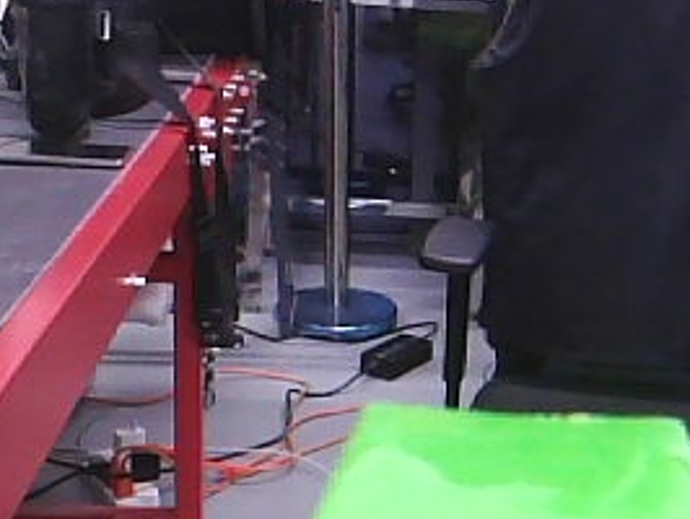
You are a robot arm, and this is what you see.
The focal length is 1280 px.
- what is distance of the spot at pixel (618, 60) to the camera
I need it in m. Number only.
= 1.93
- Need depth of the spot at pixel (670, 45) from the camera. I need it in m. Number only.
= 1.93
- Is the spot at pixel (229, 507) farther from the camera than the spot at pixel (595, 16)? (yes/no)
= yes
